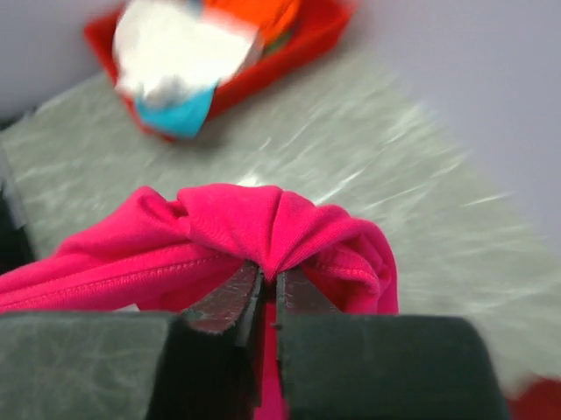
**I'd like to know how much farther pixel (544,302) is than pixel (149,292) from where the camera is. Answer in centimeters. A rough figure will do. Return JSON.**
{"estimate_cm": 34}

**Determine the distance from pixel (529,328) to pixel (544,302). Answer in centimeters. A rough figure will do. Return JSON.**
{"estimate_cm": 5}

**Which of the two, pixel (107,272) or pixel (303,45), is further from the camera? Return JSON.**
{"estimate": "pixel (303,45)"}

